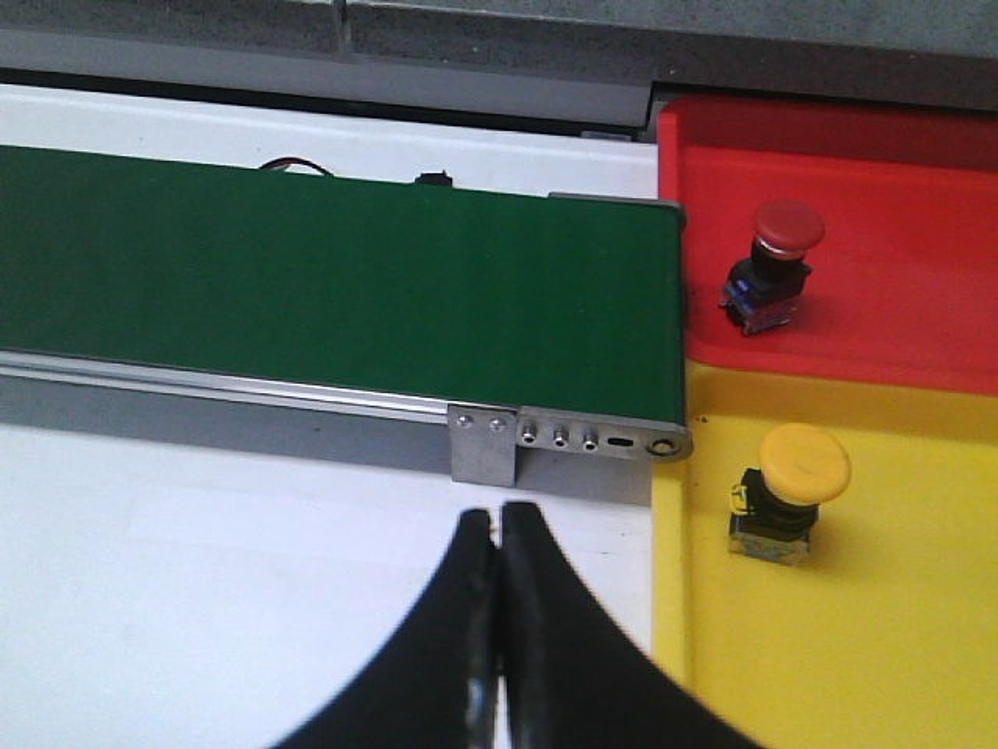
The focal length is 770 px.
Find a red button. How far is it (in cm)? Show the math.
Position in the image: (788, 225)
Opposite edges: (755, 228), (824, 228)
Apparent size = 824 - 755 = 69 px
Actual size ≈ 3.5 cm
Distance from the camera = focal length * actual size / apparent size = 770 * 3.5 / 69 = 39.1 cm
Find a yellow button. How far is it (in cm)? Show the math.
Position in the image: (802, 461)
Opposite edges: (760, 464), (849, 464)
Apparent size = 849 - 760 = 89 px
Actual size ≈ 3.6 cm
Distance from the camera = focal length * actual size / apparent size = 770 * 3.6 / 89 = 31.1 cm
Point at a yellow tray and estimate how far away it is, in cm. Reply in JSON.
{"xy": [864, 646], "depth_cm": 35.2}
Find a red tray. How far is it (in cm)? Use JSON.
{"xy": [898, 308], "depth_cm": 47.9}
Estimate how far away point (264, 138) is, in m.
0.584
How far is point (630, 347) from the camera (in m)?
0.375
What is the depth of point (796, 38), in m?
0.501
